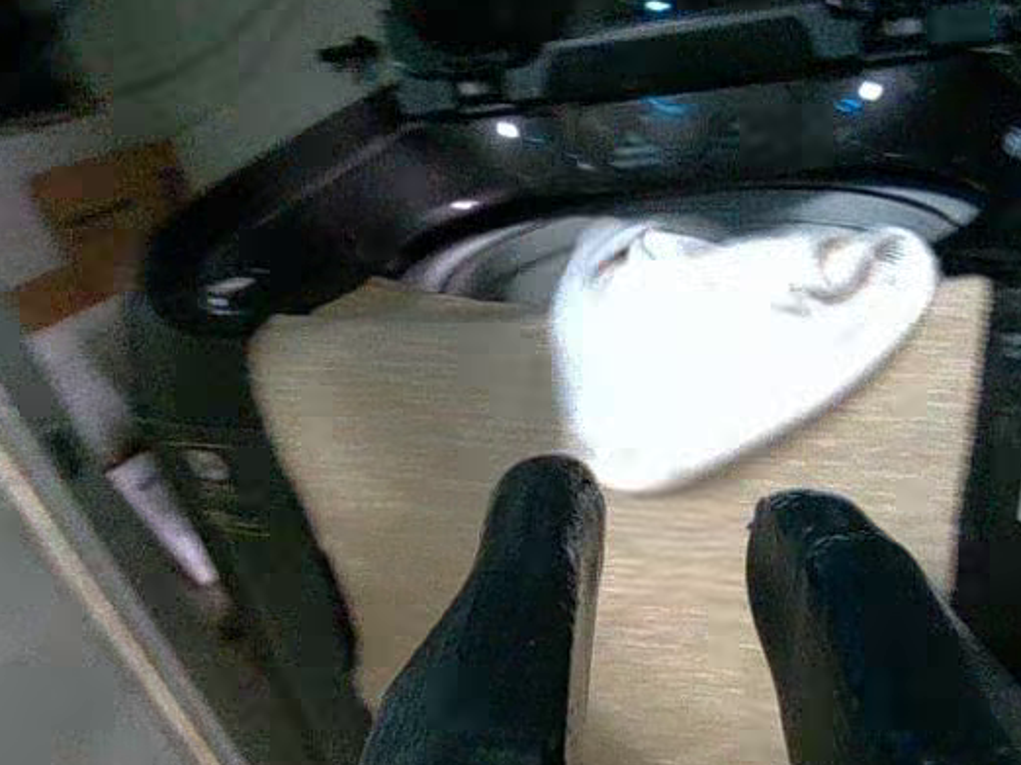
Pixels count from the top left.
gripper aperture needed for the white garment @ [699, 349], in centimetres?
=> It measures about 8.7 centimetres.
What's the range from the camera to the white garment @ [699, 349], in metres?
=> About 0.320 metres from the camera.
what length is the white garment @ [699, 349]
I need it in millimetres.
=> I'd put the white garment @ [699, 349] at 137 millimetres.
